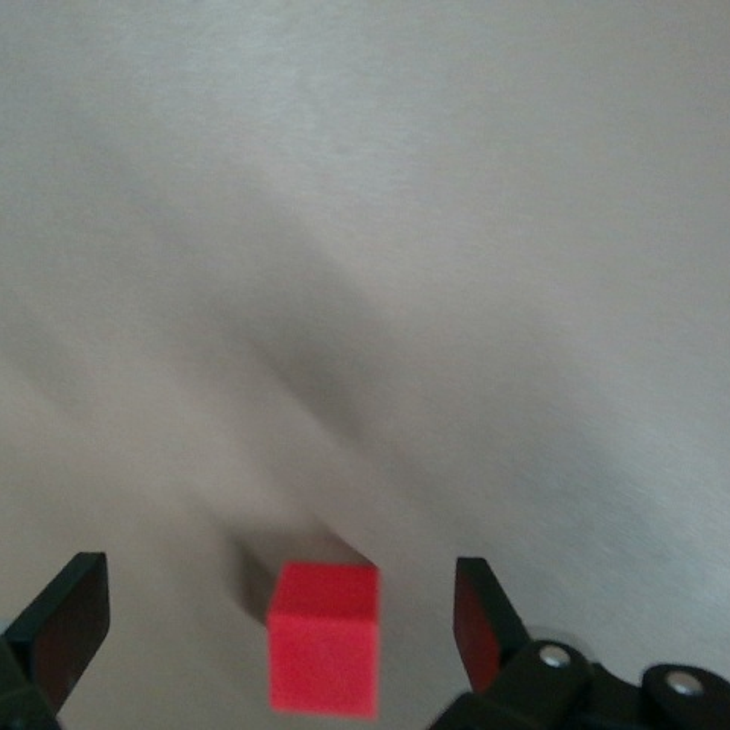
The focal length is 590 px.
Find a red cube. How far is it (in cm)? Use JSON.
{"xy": [323, 615], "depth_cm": 17.1}
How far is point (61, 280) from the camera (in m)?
0.194
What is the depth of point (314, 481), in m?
0.196
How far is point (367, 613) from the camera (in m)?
0.172
